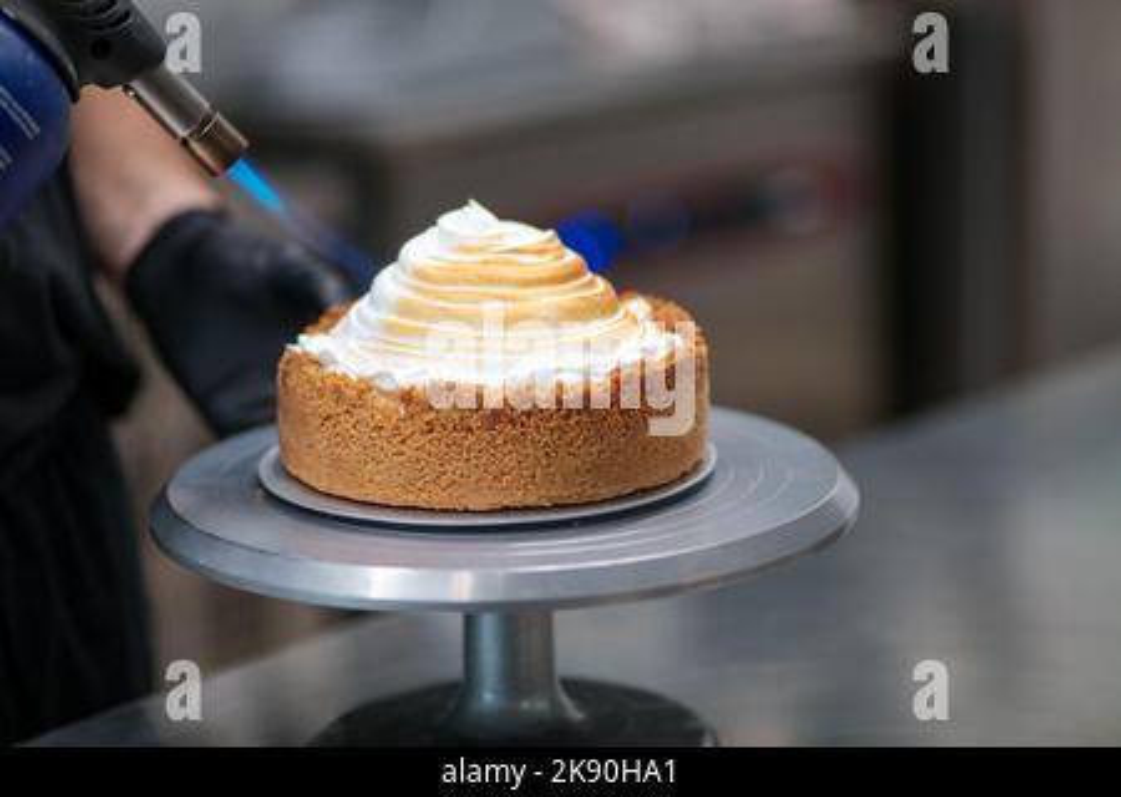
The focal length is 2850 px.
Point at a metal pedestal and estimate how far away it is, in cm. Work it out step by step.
Pixel: (511, 576)
Opposite edges: (173, 556), (850, 521)
Span in pixels = √((850 − 173)² + (556 − 521)²) = 678 px
Actual span ≈ 28.4 cm
Depth = focal length × actual span / span in pixels = 2850 × 28.4 / 678 = 119.4 cm
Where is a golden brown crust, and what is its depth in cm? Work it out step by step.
Pixel: (474, 444)
Opposite edges: (280, 434), (703, 449)
Span in pixels = √((703 − 280)² + (449 − 434)²) = 423 px
Actual span ≈ 18.1 cm
Depth = focal length × actual span / span in pixels = 2850 × 18.1 / 423 = 122.0 cm
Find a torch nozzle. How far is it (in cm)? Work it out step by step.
Pixel: (190, 120)
Opposite edges: (143, 75), (237, 160)
Span in pixels = √((237 − 143)² + (160 − 75)²) = 127 px
Actual span ≈ 5.7 cm
Depth = focal length × actual span / span in pixels = 2850 × 5.7 / 127 = 127.9 cm
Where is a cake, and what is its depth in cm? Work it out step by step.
Pixel: (491, 382)
Opposite edges: (282, 387), (706, 372)
Span in pixels = √((706 − 282)² + (387 − 372)²) = 424 px
Actual span ≈ 18.2 cm
Depth = focal length × actual span / span in pixels = 2850 × 18.2 / 424 = 122.3 cm
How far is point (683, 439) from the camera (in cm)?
123.8
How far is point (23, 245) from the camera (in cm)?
144.6
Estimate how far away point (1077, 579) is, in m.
1.570
